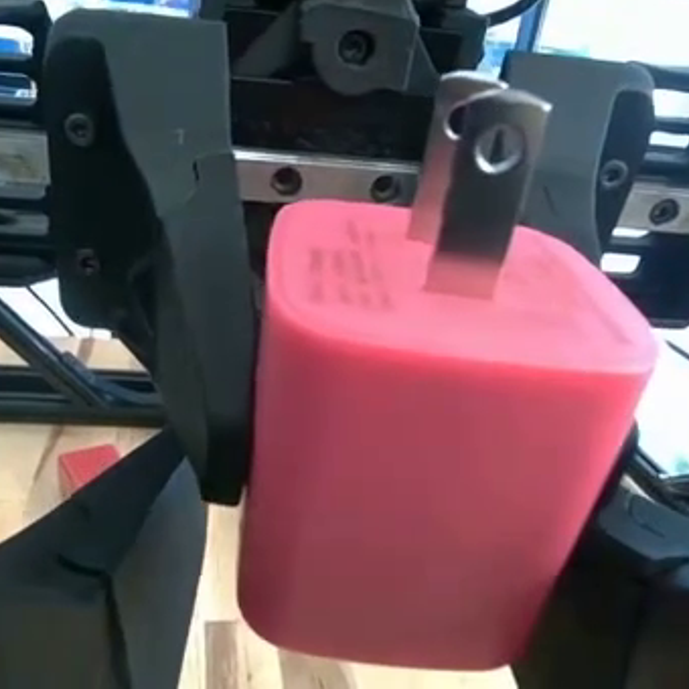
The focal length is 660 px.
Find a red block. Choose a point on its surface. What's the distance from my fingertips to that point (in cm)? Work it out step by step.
Where the fingertips would meet: pixel (344, 435), depth ≈ 10.9 cm
Red block: pixel (88, 456), depth ≈ 51.8 cm
Forward = object depth − fingertip depth = 51.8 − 10.9 = 40.9 cm
Right of the fingertips ≈ -16.1 cm
Down from the fingertips ≈ 8.7 cm
Distance = √(forward² + right² + down²) = √(40.9² + (-16.1)² + 8.7²) = 44.8 cm
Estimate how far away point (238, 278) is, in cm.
8.7
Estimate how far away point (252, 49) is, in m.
0.140
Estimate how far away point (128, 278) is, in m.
0.127
